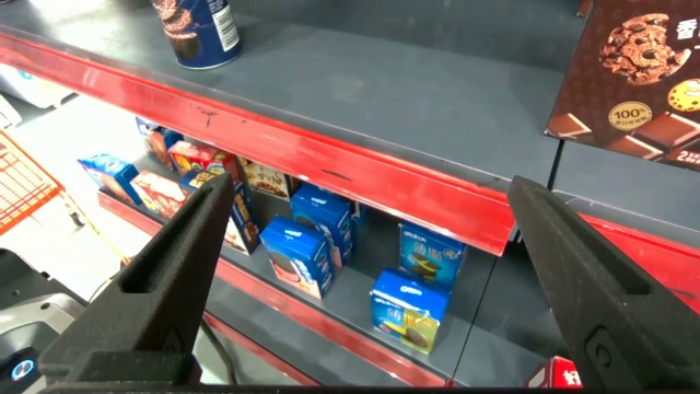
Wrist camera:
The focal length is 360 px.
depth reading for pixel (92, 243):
157.3 centimeters.
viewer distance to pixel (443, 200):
24.3 centimeters.
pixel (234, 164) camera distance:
72.9 centimeters.
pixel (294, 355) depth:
75.7 centimeters.
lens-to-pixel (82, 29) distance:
44.4 centimeters.
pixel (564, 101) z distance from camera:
22.2 centimeters.
